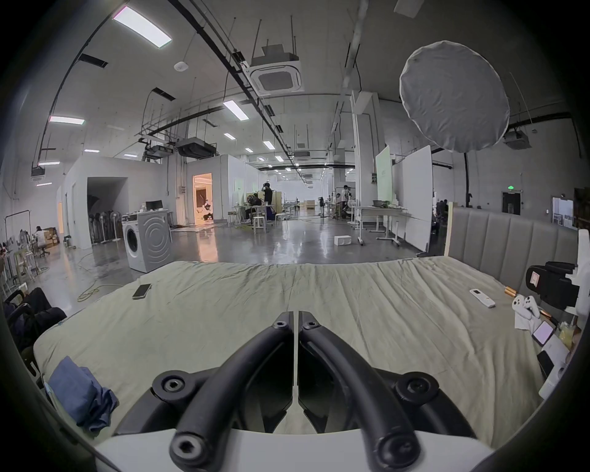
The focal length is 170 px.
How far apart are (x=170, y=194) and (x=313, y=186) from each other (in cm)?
609.8

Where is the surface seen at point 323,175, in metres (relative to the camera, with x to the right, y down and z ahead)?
(1.179, -2.575, 7.036)

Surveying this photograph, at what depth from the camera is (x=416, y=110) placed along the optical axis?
822mm

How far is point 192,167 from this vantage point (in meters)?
6.523

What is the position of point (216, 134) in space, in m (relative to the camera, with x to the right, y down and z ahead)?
(-3.358, -4.390, 6.210)

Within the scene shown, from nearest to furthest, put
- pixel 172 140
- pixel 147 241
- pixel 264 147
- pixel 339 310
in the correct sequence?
pixel 339 310 < pixel 147 241 < pixel 172 140 < pixel 264 147

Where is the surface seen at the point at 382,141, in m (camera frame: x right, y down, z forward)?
(3.074, -3.367, 5.115)

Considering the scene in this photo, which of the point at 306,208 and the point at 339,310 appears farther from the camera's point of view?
the point at 306,208

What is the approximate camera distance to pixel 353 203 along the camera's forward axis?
6265 mm

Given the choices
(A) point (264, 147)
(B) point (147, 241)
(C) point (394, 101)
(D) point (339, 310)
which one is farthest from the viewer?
(A) point (264, 147)

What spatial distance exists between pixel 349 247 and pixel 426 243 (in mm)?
1375

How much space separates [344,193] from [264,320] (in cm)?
697.0

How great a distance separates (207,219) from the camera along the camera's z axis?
698.3cm

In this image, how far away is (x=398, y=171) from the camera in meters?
3.347

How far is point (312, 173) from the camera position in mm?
7072

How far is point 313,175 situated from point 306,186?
527mm

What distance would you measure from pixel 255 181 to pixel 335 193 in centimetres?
354.7

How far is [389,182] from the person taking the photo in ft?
11.476

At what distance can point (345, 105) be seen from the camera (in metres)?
5.238

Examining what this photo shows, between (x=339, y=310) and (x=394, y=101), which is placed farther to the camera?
(x=394, y=101)

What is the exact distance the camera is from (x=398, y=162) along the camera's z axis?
3312 millimetres

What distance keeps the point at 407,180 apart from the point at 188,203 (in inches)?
310.63

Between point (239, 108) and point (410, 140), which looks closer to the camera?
point (239, 108)
